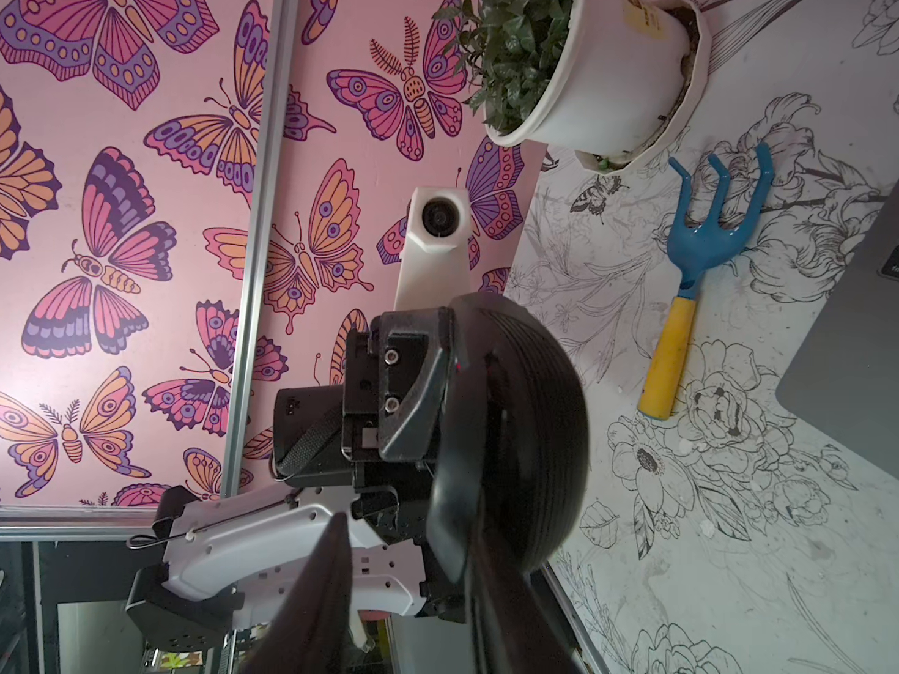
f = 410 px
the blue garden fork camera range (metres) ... 0.350
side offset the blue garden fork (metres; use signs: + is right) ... +0.247
